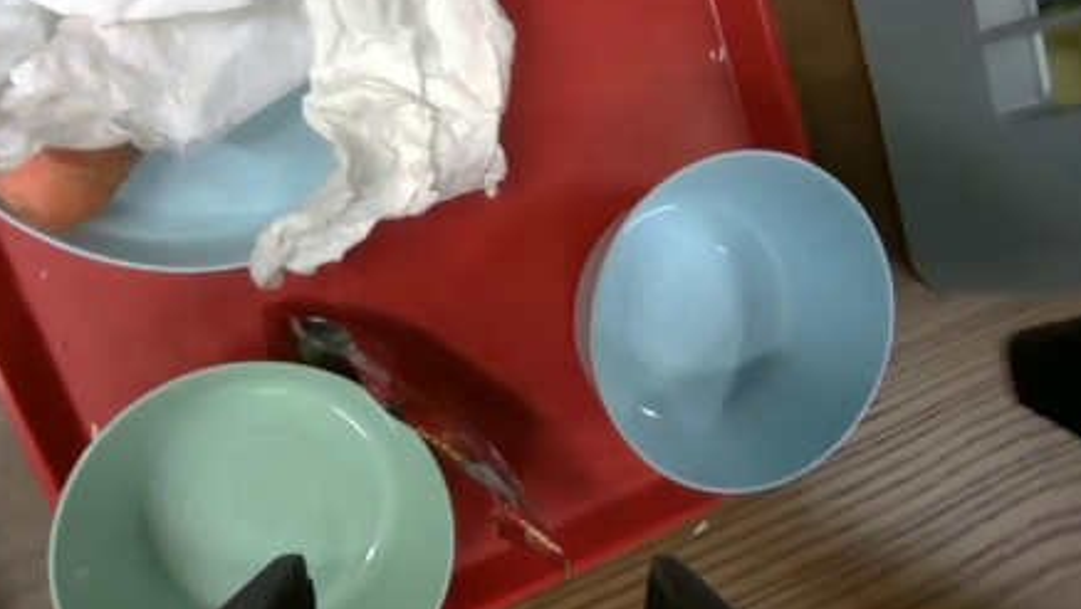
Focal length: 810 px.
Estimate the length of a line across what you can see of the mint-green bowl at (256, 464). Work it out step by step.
True span ~ 11.8 cm
Edges: (57, 509), (452, 562)
Span in pixels = sqrt((452 - 57)**2 + (562 - 509)**2) = 399 px
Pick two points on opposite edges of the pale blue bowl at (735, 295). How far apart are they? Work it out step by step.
True span ~ 11.5 cm
Edges: (599, 394), (885, 251)
Span in pixels = sqrt((885 - 599)**2 + (394 - 251)**2) = 320 px
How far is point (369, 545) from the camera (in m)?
0.29
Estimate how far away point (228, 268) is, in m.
0.26
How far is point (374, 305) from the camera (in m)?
0.29
